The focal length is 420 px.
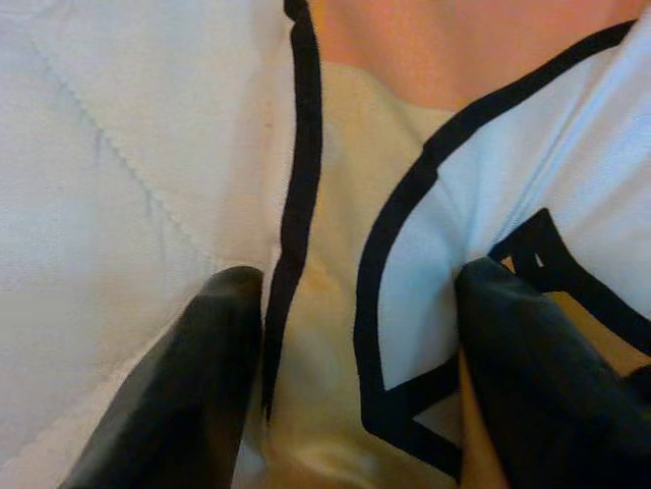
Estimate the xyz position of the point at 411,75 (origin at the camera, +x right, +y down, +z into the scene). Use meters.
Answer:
(0.018, -0.038, 0.090)

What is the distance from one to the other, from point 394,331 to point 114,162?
0.084 m

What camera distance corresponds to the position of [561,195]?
9.2cm

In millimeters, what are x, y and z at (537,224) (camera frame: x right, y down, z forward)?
(47, -6, 93)

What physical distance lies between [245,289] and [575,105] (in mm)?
84

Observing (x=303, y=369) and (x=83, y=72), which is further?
(x=83, y=72)

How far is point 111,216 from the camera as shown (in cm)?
10.3

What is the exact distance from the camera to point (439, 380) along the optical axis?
84mm

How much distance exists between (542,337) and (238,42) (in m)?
0.103

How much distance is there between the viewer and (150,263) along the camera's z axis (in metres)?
0.100

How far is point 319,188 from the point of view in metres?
0.085

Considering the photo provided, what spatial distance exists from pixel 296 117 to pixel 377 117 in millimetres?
18

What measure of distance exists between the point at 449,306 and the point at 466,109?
0.147ft

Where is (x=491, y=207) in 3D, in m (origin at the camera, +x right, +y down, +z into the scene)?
(0.037, -0.010, 0.093)

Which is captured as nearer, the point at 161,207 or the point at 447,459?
the point at 447,459

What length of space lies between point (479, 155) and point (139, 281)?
3.35 inches

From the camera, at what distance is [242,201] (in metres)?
0.098

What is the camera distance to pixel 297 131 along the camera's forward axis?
0.090 m

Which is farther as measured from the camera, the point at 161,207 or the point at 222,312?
the point at 161,207

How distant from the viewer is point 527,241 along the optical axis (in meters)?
0.092

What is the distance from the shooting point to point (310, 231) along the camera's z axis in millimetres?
84
